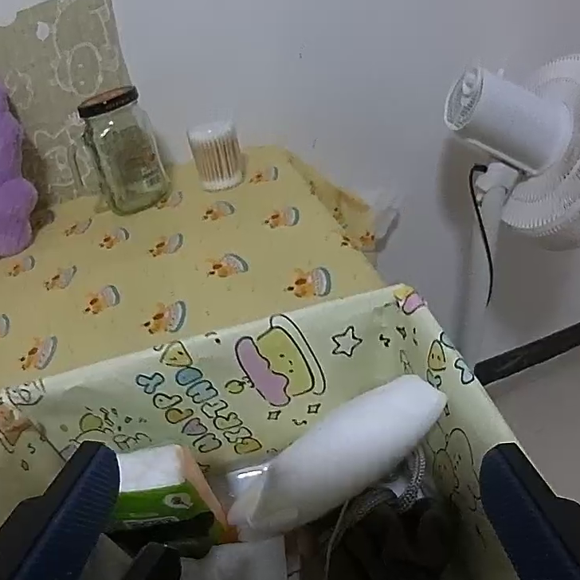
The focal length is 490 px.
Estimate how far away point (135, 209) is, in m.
0.542
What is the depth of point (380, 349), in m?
0.218
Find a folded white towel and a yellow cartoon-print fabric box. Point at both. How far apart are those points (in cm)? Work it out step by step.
Folded white towel: pixel (342, 462), depth ~ 15.4 cm
Yellow cartoon-print fabric box: pixel (215, 374), depth ~ 20.5 cm
Gap in the image plane ~ 5.4 cm
Depth gap = 20.5 - 15.4 = 5.1 cm
Straight-line distance = sqrt(gap in the image plane**2 + depth gap**2) = sqrt(5.4**2 + 5.1**2) = 7.4 cm
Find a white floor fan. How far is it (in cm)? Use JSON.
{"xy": [558, 151], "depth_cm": 54.4}
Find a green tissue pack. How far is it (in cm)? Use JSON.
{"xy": [151, 490], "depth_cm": 16.5}
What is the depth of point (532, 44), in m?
0.653
